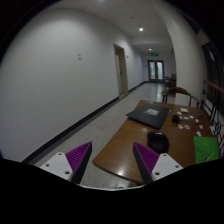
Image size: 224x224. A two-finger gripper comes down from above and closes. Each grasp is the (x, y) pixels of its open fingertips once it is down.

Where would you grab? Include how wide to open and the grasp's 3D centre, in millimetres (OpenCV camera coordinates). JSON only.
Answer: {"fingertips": [[170, 116], [173, 123]], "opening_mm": 80, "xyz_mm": [365, 50, 438]}

